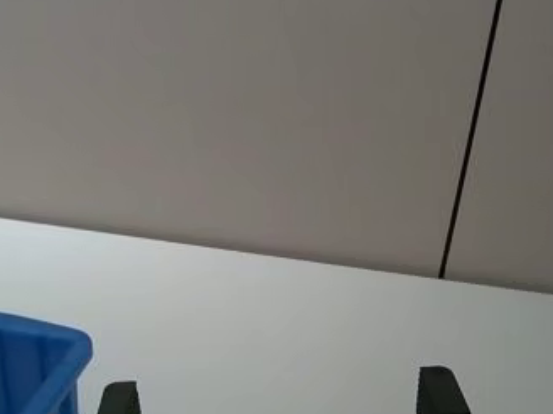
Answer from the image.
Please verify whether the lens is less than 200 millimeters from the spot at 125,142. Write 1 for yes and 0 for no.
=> 0
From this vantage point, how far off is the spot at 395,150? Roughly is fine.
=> 528 millimeters
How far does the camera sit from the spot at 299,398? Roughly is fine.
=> 418 millimeters
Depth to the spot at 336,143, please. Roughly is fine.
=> 532 millimeters
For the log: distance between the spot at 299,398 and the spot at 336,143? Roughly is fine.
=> 208 millimeters
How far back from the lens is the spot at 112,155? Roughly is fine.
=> 566 millimeters
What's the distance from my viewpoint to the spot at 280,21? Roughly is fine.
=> 498 millimeters
